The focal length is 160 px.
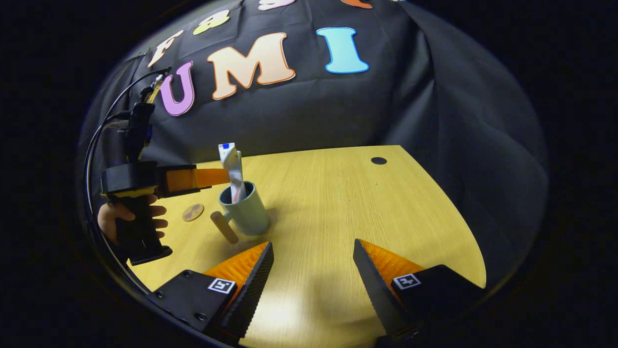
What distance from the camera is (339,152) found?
61.5cm

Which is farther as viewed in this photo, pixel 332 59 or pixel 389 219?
pixel 332 59

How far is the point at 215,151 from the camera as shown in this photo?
0.691m

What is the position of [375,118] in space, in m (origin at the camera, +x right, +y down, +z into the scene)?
(0.267, -0.254, 0.562)

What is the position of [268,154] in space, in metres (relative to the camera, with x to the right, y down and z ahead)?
(-0.181, -0.100, 0.693)

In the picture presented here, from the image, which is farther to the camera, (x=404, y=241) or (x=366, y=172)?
(x=366, y=172)

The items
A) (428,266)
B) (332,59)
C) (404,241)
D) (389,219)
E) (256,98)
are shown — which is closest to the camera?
(428,266)

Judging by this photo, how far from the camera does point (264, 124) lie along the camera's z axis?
0.610 m

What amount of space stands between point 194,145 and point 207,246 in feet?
2.109

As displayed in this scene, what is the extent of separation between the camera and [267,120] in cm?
59.9

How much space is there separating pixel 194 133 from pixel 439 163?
48.79 inches

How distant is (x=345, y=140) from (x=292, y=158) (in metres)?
0.233

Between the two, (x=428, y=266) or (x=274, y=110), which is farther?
(x=274, y=110)

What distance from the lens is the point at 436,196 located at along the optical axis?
0.306 meters

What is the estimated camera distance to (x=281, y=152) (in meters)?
0.683

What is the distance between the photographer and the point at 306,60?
448 mm

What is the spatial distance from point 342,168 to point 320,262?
0.340 m

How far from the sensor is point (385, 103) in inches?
20.47

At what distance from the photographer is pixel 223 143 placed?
2.187 feet

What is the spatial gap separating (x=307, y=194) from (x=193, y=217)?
0.349m

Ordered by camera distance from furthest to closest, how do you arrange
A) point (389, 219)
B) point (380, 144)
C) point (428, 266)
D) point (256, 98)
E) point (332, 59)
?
1. point (380, 144)
2. point (256, 98)
3. point (332, 59)
4. point (389, 219)
5. point (428, 266)

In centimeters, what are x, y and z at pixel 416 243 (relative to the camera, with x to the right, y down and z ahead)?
(19.7, 14.3, 21.6)

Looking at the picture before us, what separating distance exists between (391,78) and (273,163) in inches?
24.13
